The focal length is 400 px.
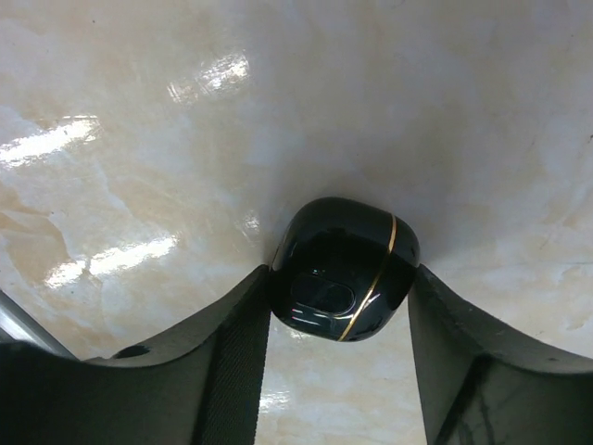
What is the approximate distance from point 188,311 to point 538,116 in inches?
5.81

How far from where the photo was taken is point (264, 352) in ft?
0.430

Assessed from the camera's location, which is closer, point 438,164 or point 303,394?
point 438,164

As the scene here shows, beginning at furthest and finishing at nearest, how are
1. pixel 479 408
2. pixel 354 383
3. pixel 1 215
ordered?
pixel 354 383 > pixel 1 215 > pixel 479 408

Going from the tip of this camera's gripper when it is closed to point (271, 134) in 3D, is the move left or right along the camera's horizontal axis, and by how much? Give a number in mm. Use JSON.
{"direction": "left", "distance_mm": 24}

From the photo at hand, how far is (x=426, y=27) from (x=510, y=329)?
0.255ft

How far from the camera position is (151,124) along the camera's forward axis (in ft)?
0.410

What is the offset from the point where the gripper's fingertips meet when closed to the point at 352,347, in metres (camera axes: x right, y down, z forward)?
(0.008, 0.036, 0.026)

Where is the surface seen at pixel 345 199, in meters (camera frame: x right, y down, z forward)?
(0.016, -0.007, 0.127)

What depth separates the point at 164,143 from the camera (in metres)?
0.128

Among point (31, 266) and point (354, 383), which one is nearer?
point (31, 266)

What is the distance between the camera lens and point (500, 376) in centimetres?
6.2

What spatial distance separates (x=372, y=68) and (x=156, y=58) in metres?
0.059

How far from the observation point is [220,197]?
0.450 ft

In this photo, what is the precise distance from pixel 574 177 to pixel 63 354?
225 millimetres

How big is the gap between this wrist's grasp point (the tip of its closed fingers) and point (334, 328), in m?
0.023

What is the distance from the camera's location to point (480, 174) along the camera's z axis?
12.1 cm

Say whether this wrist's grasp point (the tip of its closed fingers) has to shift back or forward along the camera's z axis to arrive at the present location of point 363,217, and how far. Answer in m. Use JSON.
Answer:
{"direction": "back", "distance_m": 0.025}

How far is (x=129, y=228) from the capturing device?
0.491 ft

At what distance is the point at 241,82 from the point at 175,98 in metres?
0.020

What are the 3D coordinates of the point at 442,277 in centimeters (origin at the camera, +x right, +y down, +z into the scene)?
(5.5, 2.1, 14.7)

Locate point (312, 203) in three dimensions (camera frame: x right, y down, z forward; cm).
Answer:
(0.6, -0.6, 12.8)

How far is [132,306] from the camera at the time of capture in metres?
0.173

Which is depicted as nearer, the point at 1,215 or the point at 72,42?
the point at 72,42

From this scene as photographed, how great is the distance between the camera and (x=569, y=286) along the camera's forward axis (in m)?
0.142

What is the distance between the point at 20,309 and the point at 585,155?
8.76 inches

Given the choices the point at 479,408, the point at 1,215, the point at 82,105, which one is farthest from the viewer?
the point at 1,215
